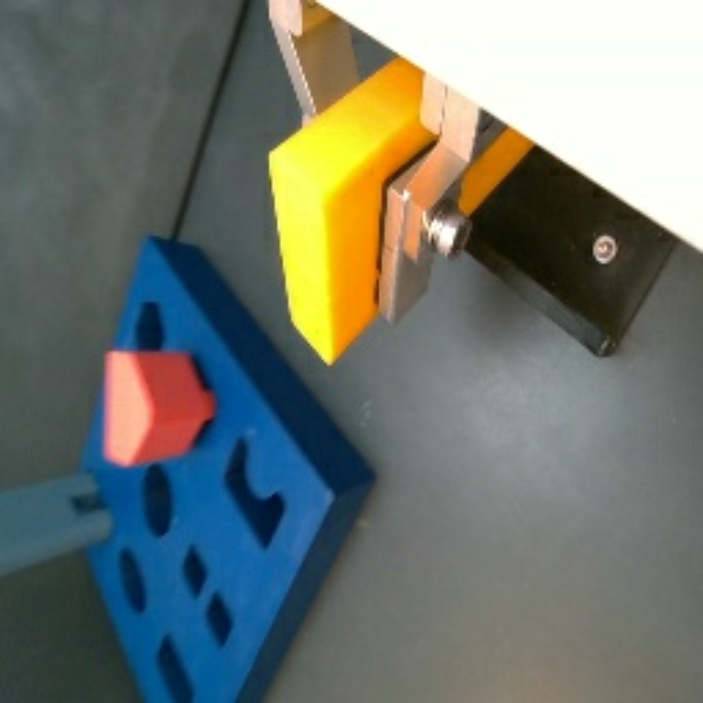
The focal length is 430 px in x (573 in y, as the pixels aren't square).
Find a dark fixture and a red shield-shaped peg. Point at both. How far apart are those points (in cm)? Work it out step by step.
Dark fixture: pixel (564, 254), depth: about 21.3 cm
Red shield-shaped peg: pixel (155, 407), depth: about 25.5 cm
Gap in the image plane: about 23.1 cm
Depth gap = 25.5 - 21.3 = 4.2 cm
Straight-line distance = sqrt(gap in the image plane^2 + depth gap^2) = sqrt(23.1^2 + 4.2^2) = 23.5 cm
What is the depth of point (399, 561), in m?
0.271
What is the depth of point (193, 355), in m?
0.308
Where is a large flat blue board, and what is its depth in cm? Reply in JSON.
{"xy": [215, 468], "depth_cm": 29.5}
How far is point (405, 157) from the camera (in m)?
0.124
